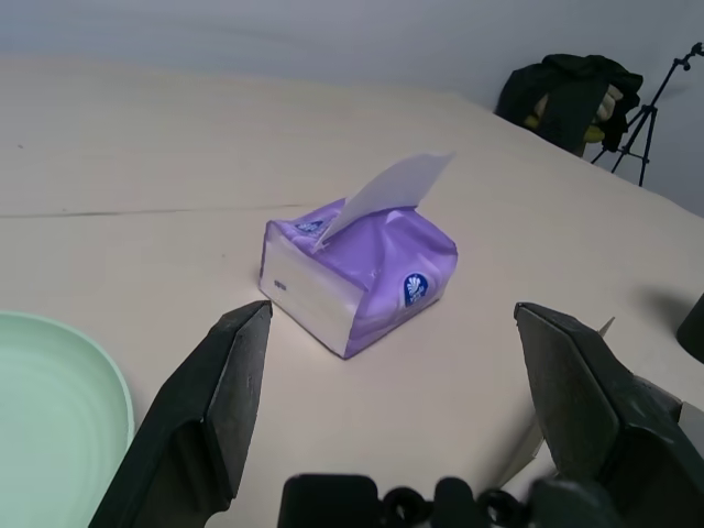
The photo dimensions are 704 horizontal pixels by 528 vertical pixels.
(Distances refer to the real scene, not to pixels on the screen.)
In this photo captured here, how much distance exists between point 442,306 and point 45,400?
0.27 m

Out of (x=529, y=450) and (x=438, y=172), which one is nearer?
(x=529, y=450)

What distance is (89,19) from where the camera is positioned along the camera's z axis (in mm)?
1135

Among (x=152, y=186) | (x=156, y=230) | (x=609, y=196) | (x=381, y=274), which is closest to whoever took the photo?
(x=381, y=274)

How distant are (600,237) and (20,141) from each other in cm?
67.7

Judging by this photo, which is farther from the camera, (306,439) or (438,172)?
(438,172)

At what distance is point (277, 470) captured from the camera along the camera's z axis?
0.21m

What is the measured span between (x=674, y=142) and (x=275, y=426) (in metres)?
2.71

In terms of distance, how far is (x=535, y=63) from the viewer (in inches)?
71.38

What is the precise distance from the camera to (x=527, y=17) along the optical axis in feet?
5.50

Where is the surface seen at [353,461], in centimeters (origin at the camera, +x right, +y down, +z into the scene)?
(0.0, 10.4, 22.6)

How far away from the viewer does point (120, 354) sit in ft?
0.84

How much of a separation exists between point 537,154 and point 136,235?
71.6cm

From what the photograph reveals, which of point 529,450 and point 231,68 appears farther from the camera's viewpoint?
point 231,68

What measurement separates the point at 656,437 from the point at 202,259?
1.078ft

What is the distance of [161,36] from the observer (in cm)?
122.2

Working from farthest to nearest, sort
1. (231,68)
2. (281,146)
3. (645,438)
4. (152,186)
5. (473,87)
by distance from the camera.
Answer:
(473,87) → (231,68) → (281,146) → (152,186) → (645,438)

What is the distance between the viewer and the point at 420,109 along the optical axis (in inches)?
37.45

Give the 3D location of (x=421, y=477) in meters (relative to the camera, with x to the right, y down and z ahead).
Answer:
(0.036, 0.113, 0.225)

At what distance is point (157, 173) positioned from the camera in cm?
45.9

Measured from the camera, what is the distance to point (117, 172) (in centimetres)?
44.4

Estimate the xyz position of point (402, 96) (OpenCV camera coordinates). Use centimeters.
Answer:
(11.8, -40.0, 103.3)

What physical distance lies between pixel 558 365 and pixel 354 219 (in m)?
0.20
